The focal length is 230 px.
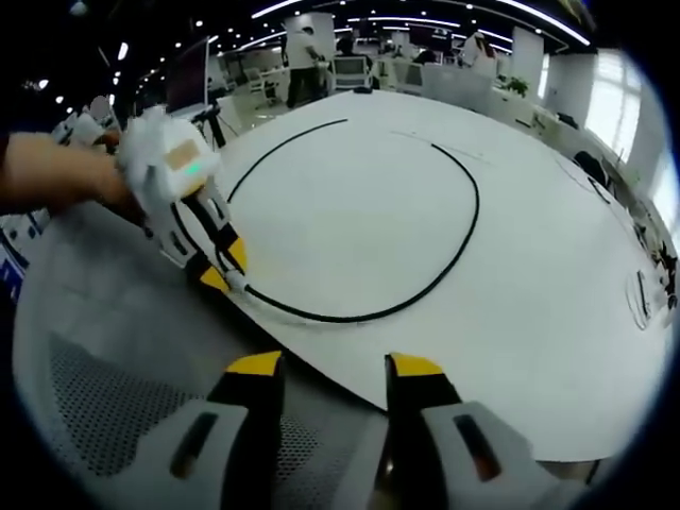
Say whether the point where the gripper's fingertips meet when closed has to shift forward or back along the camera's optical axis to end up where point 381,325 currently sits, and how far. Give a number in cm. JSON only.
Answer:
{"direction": "forward", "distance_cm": 10.7}

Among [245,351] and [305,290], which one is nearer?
[245,351]

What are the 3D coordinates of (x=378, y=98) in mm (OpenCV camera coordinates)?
(179, -735, 831)

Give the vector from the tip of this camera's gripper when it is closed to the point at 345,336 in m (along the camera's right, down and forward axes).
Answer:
(0.002, 0.021, 0.102)

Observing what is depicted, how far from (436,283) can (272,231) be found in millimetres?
244

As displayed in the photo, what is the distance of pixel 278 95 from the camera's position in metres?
3.88

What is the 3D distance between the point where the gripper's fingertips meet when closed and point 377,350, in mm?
102

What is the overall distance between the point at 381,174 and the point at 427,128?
0.35 meters

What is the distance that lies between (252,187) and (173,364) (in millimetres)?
350

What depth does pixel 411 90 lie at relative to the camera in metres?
1.94

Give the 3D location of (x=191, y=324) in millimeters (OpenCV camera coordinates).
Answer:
(-197, 88, 242)

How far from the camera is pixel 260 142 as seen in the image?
1.842ft

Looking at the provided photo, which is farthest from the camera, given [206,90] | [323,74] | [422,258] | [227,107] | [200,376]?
[323,74]

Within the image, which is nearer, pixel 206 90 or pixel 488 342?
pixel 488 342

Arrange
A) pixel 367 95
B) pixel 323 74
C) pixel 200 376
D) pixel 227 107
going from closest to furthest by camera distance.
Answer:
pixel 200 376 → pixel 367 95 → pixel 227 107 → pixel 323 74

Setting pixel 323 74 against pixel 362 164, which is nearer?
pixel 362 164

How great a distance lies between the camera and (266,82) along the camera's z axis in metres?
3.69

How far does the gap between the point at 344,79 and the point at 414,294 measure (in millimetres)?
3165

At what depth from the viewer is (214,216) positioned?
0.20 meters

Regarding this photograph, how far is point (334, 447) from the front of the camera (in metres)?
0.15

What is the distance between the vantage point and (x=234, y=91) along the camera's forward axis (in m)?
4.03

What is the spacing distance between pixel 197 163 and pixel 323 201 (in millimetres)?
256

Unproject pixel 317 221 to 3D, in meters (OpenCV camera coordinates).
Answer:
(-0.034, -0.055, 0.336)

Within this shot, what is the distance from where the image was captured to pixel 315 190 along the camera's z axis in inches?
15.20

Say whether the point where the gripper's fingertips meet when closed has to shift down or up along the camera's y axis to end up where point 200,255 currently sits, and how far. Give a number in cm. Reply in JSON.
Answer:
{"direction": "up", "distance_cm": 6.4}

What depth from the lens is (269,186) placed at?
0.41m

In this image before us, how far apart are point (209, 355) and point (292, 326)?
4.43 inches
